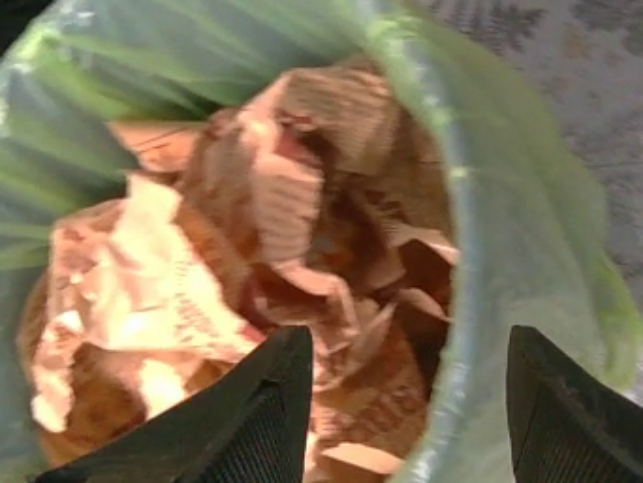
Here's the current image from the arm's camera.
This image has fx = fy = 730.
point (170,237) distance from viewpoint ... 0.23 m
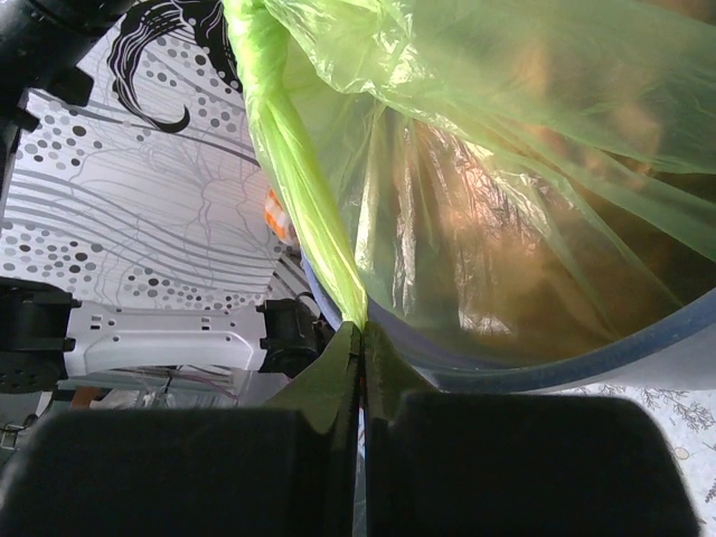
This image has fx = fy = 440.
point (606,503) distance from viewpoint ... 0.03 m
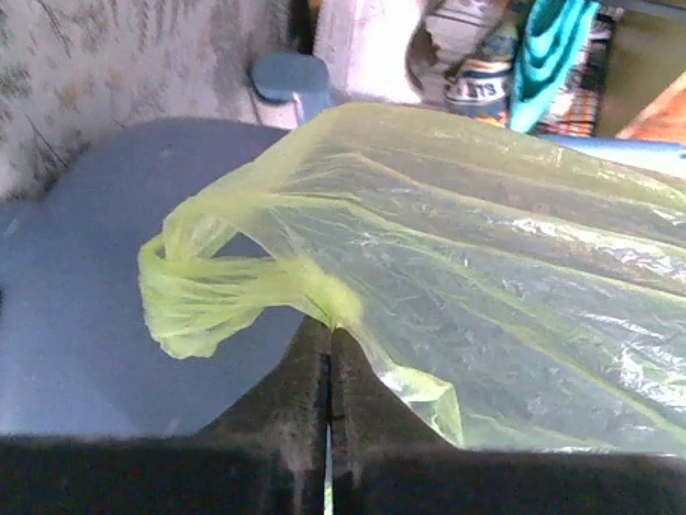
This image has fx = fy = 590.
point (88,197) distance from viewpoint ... 0.22 m
